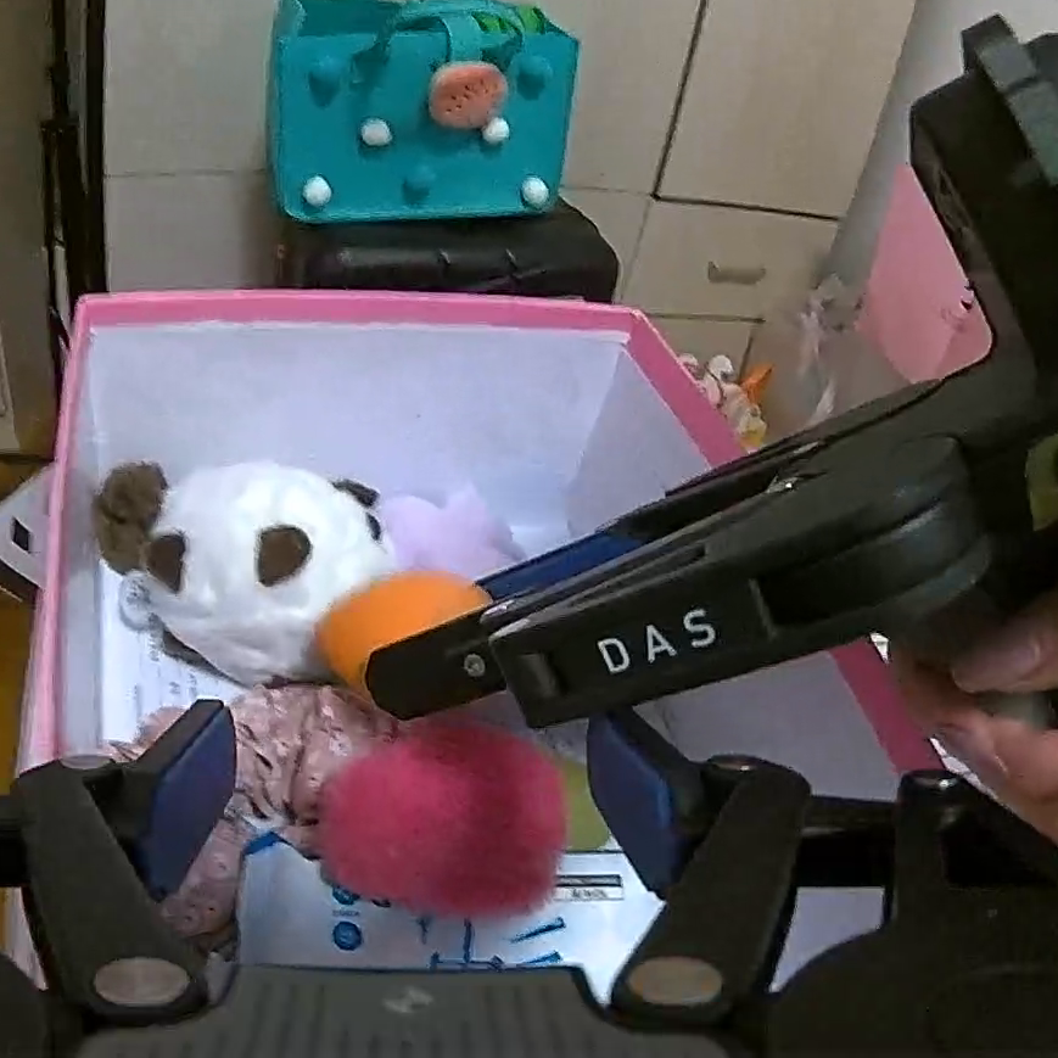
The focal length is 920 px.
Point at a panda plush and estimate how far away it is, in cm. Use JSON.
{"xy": [244, 554], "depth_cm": 27.5}
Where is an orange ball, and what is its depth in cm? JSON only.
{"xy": [406, 604], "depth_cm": 23.3}
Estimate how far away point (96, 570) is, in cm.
32.3
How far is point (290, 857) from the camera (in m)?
0.23
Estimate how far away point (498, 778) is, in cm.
22.0
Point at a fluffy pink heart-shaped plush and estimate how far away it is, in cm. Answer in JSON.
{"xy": [447, 818], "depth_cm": 21.1}
